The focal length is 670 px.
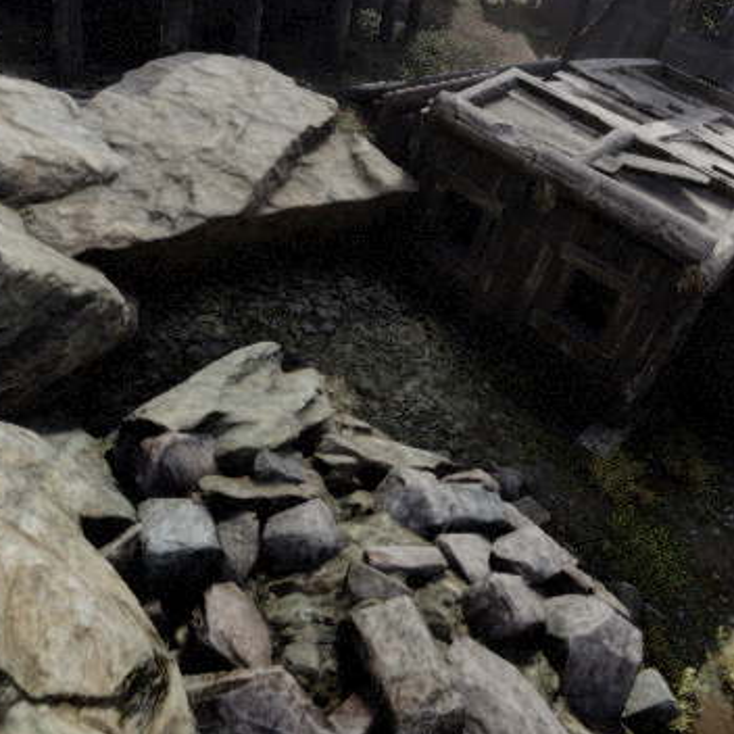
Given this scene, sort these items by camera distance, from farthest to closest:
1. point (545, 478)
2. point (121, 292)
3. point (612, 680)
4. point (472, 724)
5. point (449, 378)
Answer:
point (449, 378), point (545, 478), point (121, 292), point (612, 680), point (472, 724)

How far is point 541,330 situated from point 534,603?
462cm

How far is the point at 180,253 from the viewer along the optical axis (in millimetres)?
8231

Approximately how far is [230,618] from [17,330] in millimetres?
3155

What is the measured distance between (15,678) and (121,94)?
8288 mm

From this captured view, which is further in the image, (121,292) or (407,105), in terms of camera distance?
(407,105)

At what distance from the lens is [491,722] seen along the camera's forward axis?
473cm

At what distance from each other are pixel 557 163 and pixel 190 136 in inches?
188

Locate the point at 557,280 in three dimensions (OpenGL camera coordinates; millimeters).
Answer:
(2723, 1230, -9150)

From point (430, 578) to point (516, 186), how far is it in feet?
18.1

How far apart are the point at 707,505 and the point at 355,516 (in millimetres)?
5213

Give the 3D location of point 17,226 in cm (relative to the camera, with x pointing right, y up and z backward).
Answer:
(-333, 138, -680)

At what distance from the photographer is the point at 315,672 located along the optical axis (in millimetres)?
4906

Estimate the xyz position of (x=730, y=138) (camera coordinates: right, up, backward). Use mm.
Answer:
(6708, 4203, -11475)

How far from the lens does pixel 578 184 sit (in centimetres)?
846

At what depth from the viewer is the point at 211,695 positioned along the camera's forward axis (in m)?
4.51

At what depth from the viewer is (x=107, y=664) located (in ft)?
10.8

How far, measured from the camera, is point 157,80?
9.76 metres

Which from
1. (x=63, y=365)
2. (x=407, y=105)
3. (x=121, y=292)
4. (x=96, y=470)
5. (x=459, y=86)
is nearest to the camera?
(x=96, y=470)

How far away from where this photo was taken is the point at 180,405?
6.42 meters

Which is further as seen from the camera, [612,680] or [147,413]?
[147,413]

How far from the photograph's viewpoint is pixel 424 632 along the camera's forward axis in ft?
16.2

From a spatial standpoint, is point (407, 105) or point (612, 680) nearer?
point (612, 680)
